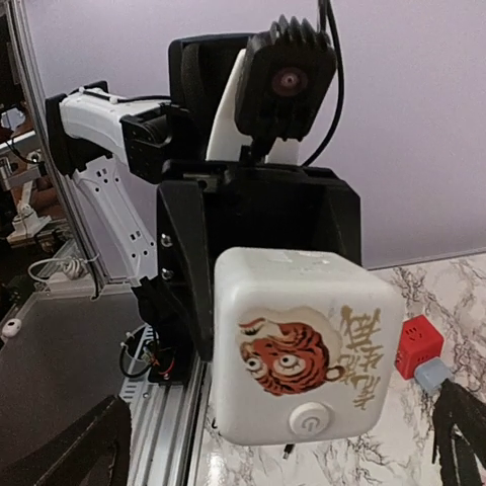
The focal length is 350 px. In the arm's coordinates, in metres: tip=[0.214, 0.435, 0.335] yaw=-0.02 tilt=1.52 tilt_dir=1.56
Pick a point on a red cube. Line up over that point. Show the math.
Red cube: at (421, 341)
Going straight down, the gripper lands at: (280, 423)
Gap right in the image ≈ 0.163 m
Gap up in the image ≈ 0.250 m
Image right, in the arm's axes = (cos(yaw), sin(yaw)) = (cos(-0.02), sin(-0.02)) = (1.000, -0.020)
Image up, in the arm's axes = (-sin(yaw), cos(yaw)) = (0.020, 1.000)
Move = gap right * image right + gap up * image up = 0.163 * (1.000, -0.020) + 0.250 * (0.020, 1.000) = (0.168, 0.247) m
New position = tip + move = (0.214, 0.435) + (0.168, 0.247) = (0.382, 0.682) m
Length of the move = sqrt(0.168^2 + 0.247^2) = 0.299 m
Already lined up (within 0.02 m)? 0.299 >= 0.02, so no
